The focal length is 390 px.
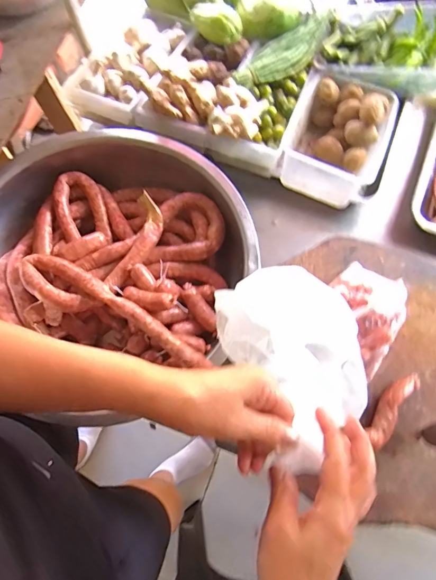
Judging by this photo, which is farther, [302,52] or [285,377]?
[302,52]

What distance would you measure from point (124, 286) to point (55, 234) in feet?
0.494

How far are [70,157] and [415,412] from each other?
2.142 ft

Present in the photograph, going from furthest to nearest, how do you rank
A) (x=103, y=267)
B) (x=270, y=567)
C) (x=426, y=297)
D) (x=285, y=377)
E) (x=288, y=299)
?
(x=103, y=267), (x=426, y=297), (x=288, y=299), (x=285, y=377), (x=270, y=567)

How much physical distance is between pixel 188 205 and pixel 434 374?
0.449m

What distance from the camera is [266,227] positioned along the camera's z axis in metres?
0.781

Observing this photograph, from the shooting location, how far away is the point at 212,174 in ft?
2.068

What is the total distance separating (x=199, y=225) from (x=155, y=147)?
0.459 feet

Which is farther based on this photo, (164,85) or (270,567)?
(164,85)

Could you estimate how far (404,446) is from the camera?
518mm

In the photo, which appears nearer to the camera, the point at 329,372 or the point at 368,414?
the point at 329,372

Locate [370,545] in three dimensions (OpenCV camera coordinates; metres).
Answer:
(0.463, 0.781, 1.180)

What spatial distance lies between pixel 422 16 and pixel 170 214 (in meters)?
0.578

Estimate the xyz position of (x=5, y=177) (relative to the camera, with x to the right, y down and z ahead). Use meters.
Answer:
(-0.331, -0.176, 0.604)

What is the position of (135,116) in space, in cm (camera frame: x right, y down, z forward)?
(-13.5, -28.5, 63.5)

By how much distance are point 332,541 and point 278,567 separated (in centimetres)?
4.4

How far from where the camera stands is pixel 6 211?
621 millimetres

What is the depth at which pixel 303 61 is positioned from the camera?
70.1 centimetres

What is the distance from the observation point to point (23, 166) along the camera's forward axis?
611 millimetres

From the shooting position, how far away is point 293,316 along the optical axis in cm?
49.2

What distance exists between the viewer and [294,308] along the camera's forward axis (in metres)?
0.497

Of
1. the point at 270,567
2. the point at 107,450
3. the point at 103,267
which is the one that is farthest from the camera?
the point at 107,450

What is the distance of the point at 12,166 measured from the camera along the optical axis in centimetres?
61.0
